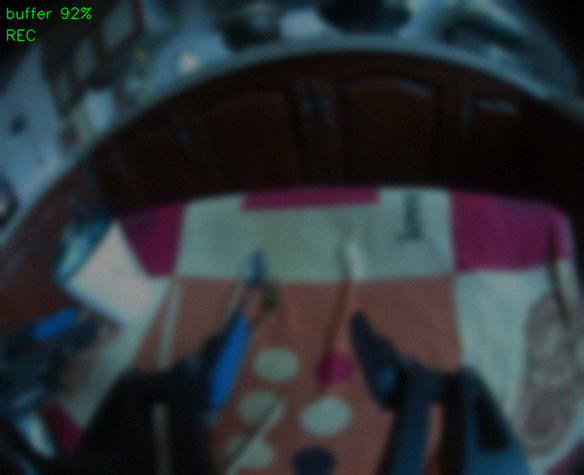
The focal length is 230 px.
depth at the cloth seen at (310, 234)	24.5 cm.
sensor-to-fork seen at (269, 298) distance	23.0 cm.
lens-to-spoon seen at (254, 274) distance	25.0 cm.
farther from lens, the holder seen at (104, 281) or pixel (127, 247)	Pixel (127, 247).
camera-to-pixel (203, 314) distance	23.2 cm.
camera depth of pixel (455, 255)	19.6 cm.
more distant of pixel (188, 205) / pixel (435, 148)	Pixel (435, 148).
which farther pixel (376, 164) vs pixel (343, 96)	Pixel (376, 164).
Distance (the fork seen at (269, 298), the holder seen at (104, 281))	19.5 cm.
